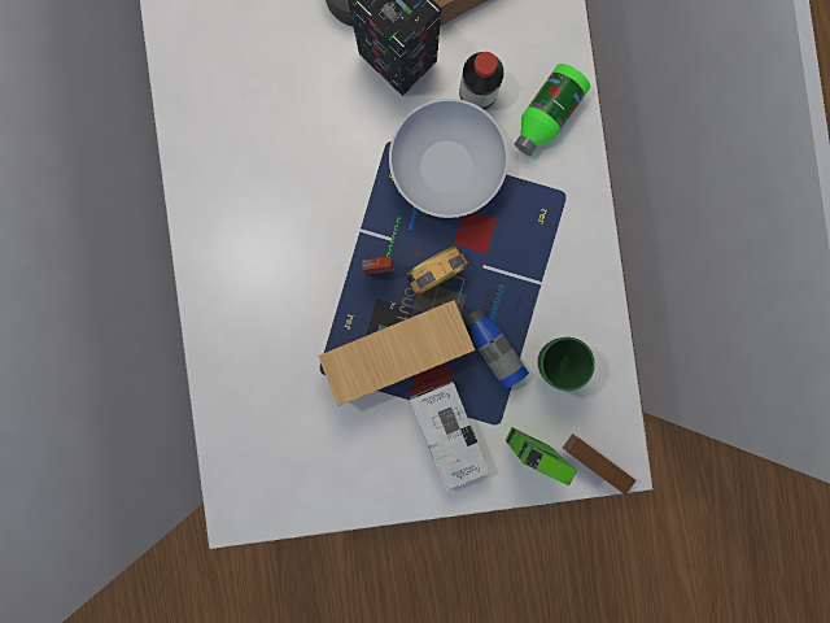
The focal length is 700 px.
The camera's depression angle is 89°.
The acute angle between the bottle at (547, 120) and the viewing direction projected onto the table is 34°.
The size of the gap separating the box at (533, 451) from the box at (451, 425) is 4 cm.
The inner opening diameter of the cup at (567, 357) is 7 cm.
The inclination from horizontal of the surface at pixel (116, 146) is 90°.
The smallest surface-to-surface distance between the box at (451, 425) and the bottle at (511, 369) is 6 cm.
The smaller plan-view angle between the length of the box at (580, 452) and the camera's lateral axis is 36°.
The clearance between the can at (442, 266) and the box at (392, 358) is 3 cm.
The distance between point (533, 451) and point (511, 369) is 16 cm.
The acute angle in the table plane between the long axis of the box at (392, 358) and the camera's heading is 67°.
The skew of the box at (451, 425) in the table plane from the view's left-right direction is 68°.
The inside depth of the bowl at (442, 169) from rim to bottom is 6 cm.
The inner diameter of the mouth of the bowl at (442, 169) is 16 cm.
